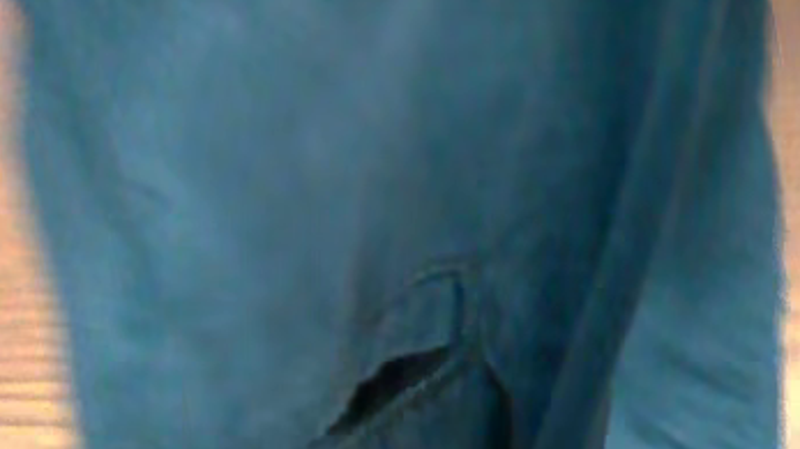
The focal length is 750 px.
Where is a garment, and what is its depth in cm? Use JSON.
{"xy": [363, 113], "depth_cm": 26.6}
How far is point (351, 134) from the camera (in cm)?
26.7
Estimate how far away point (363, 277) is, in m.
0.27
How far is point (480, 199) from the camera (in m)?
0.26
